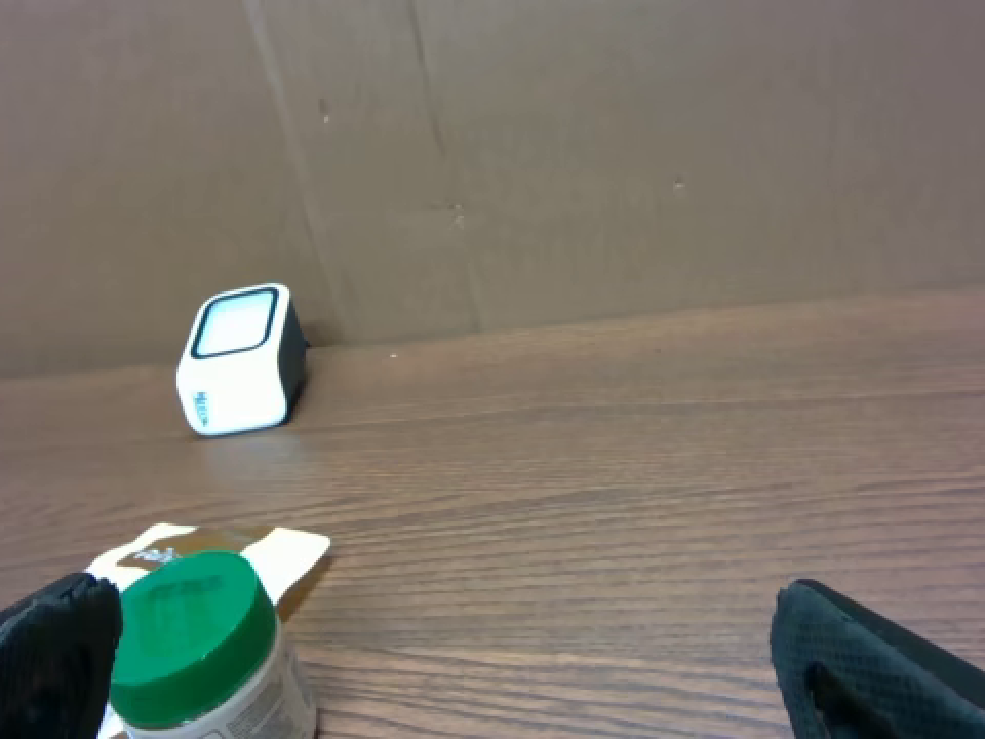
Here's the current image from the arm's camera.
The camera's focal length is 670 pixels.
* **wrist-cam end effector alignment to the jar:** 8.9 cm to the left, 12.9 cm down.
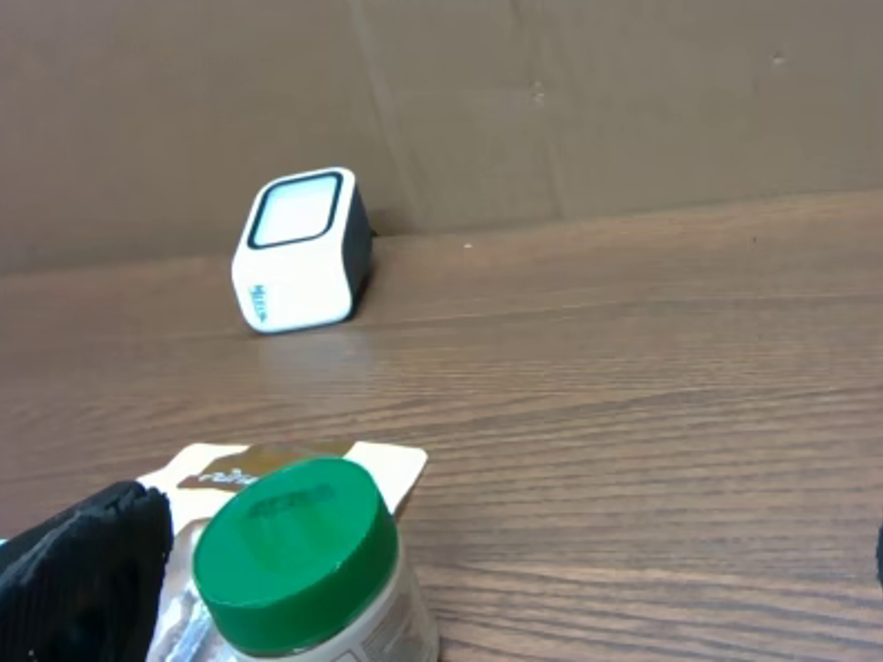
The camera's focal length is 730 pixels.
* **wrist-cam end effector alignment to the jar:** 7.3 cm to the left, 11.2 cm down.
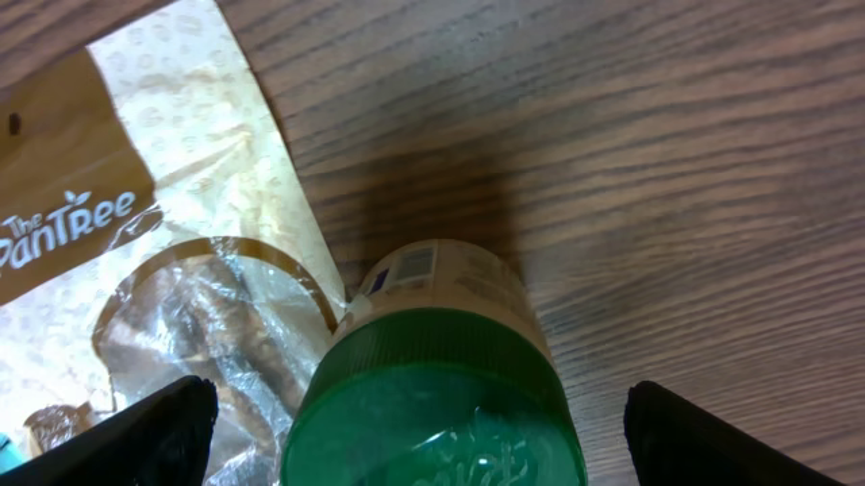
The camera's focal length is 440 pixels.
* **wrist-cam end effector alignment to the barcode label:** 0.4 cm to the left, 0.9 cm up.
